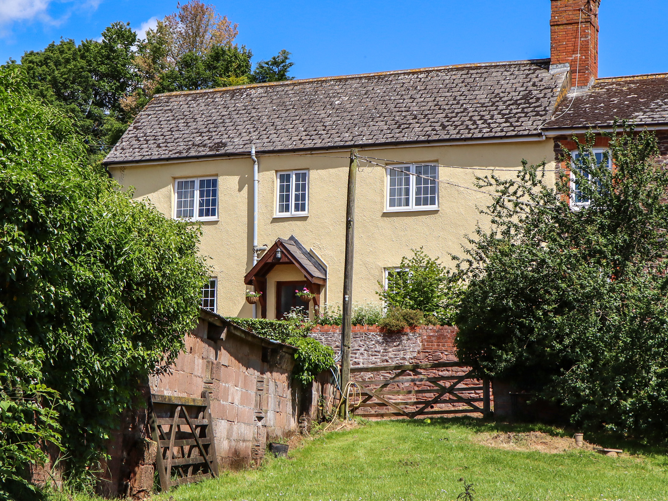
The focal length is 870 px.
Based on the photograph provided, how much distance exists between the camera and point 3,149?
7098mm

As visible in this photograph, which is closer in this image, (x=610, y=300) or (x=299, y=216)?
(x=610, y=300)

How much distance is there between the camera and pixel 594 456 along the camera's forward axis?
601 inches

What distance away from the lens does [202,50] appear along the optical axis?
1798 inches

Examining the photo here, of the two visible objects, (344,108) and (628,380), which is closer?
(628,380)

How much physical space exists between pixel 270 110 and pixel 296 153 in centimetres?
285

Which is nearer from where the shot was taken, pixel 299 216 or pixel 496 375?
pixel 496 375

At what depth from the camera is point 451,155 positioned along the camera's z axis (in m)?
24.9

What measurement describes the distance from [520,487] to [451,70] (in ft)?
58.3

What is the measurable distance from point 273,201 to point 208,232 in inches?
94.1

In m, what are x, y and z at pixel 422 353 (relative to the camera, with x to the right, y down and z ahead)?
(2.25, 2.62, 22.22)

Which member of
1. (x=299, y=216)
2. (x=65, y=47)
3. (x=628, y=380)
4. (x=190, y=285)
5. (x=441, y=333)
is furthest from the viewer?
(x=65, y=47)

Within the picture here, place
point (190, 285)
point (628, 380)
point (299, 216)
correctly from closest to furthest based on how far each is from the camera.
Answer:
point (190, 285) < point (628, 380) < point (299, 216)

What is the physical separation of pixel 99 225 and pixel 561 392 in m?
11.0

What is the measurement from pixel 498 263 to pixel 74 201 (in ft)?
38.5

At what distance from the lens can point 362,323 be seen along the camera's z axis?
24.1 metres

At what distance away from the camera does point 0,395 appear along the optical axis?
7012 mm

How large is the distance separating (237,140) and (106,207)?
18397 mm

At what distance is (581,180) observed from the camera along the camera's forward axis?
1774 centimetres

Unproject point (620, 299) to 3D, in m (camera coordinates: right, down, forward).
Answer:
(5.35, 0.91, 16.47)

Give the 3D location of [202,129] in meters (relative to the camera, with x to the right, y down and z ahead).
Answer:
(-4.30, -3.95, 28.25)

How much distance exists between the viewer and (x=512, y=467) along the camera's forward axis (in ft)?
46.8

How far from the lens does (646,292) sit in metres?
15.9
